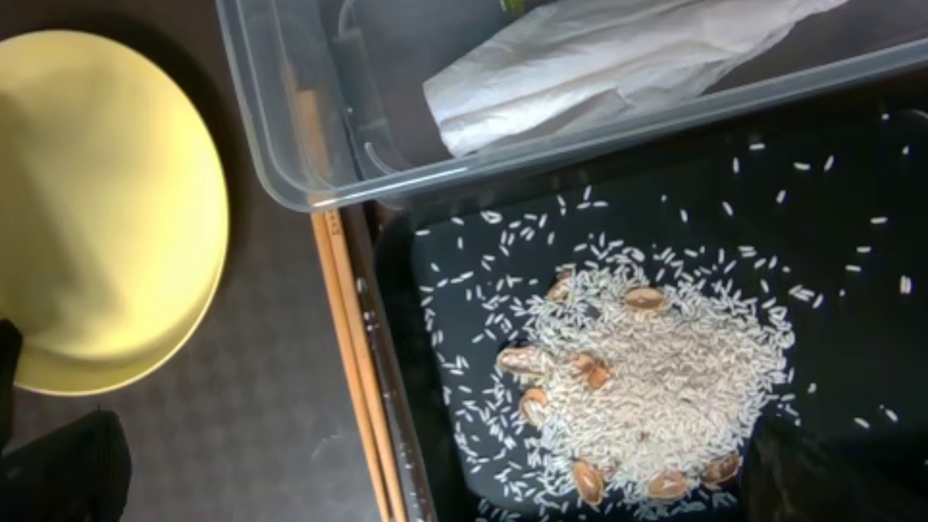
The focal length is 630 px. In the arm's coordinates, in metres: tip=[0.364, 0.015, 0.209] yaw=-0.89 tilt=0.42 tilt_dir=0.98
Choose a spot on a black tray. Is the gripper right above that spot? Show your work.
Black tray: at (884, 351)
Spot straight below the gripper: (486, 299)
Gap right in the image ≈ 0.182 m
Gap up in the image ≈ -0.020 m
Image right, in the arm's axes = (cos(yaw), sin(yaw)) = (cos(-0.89), sin(-0.89)) = (0.629, -0.777)
Image up, in the arm's axes = (-sin(yaw), cos(yaw)) = (0.777, 0.629)
Move = gap right * image right + gap up * image up = 0.182 * (0.629, -0.777) + (-0.020) * (0.777, 0.629) = (0.099, -0.154) m
New position = tip + move = (0.364, 0.015) + (0.099, -0.154) = (0.463, -0.139) m
Length of the move = sqrt(0.099^2 + (-0.154)^2) = 0.183 m
Lined up (within 0.02 m)? 0.183 >= 0.02, so no
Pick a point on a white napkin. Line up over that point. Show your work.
White napkin: at (618, 51)
Spot straight below the gripper: (486, 299)
Gap right in the image ≈ 0.057 m
Gap up in the image ≈ 0.111 m
Image right, in the arm's axes = (cos(yaw), sin(yaw)) = (cos(-0.89), sin(-0.89)) = (0.629, -0.777)
Image up, in the arm's axes = (-sin(yaw), cos(yaw)) = (0.777, 0.629)
Move = gap right * image right + gap up * image up = 0.057 * (0.629, -0.777) + 0.111 * (0.777, 0.629) = (0.122, 0.026) m
New position = tip + move = (0.364, 0.015) + (0.122, 0.026) = (0.486, 0.041) m
Length of the move = sqrt(0.122^2 + 0.026^2) = 0.125 m
Lined up before the move (within 0.02 m)? 0.125 >= 0.02, so no
